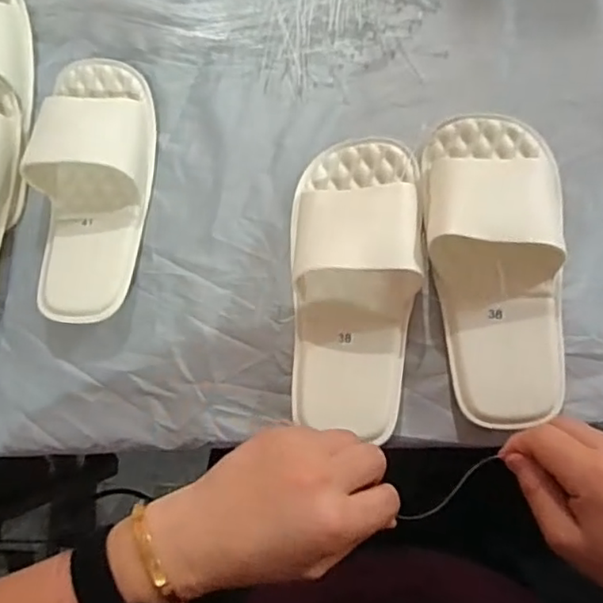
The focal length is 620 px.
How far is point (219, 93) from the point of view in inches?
21.28

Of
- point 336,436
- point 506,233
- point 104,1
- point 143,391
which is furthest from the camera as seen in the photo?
point 104,1

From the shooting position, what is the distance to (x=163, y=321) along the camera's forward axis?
1.673 ft

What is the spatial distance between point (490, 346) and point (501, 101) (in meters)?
0.197

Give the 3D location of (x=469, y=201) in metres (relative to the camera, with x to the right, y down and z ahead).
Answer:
(0.121, -0.072, 0.449)

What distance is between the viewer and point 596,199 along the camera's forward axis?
0.468 metres

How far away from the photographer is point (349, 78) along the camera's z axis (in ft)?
1.726

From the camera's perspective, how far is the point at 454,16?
52.3 cm

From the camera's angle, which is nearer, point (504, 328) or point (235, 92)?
point (504, 328)

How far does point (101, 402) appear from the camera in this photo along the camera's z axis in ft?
1.670

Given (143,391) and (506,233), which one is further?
(143,391)

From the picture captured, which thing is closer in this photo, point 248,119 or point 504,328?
point 504,328

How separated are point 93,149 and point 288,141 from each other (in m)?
0.160

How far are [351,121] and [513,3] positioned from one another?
0.165 m

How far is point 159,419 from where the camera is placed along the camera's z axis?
19.64 inches

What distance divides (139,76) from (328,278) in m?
0.255

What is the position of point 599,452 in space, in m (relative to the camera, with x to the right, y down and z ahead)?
(0.166, 0.084, 0.347)

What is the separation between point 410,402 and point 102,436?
0.248m

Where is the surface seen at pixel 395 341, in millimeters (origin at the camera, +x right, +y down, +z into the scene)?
(70, 30, 467)

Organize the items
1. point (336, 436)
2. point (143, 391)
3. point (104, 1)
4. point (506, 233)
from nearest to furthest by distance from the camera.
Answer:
point (336, 436) → point (506, 233) → point (143, 391) → point (104, 1)

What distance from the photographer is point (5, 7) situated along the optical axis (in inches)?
22.44

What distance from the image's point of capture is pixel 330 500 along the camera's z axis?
1.045 feet

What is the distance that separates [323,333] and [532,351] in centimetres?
15.2
